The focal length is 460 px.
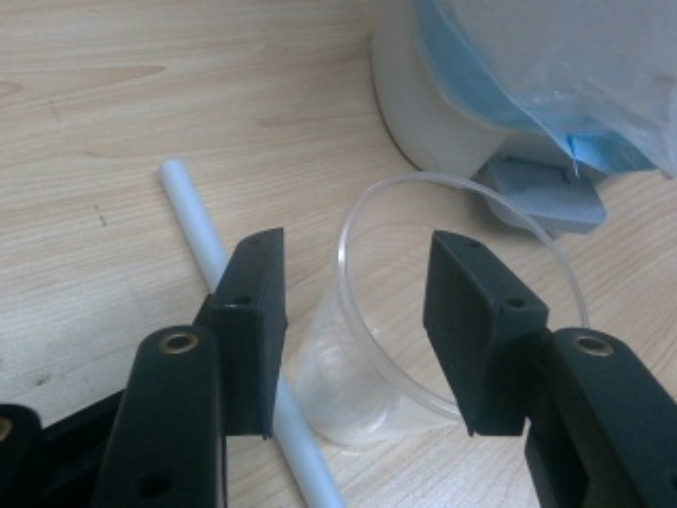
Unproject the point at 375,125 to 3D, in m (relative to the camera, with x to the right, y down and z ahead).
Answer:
(0.022, -0.078, 0.282)

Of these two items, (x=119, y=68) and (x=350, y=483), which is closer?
(x=350, y=483)

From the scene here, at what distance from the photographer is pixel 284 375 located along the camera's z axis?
183 millimetres

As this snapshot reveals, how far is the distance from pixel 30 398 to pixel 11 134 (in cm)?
12.3

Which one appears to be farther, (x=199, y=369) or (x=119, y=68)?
(x=119, y=68)

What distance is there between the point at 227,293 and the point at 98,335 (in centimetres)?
11.8

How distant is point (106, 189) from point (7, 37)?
0.363ft

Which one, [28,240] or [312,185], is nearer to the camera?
[28,240]

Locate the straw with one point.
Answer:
(216, 263)

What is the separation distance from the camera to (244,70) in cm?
27.1

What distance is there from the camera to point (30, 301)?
168 mm

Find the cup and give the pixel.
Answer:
(417, 318)

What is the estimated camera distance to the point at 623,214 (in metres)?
0.314

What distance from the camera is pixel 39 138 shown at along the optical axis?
0.205 m

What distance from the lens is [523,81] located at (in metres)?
0.188

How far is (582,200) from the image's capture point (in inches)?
10.10

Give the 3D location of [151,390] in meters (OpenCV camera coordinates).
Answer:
(-0.025, 0.018, 0.061)

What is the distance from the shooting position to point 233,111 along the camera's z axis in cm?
25.2

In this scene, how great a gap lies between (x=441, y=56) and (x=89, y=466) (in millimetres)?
210
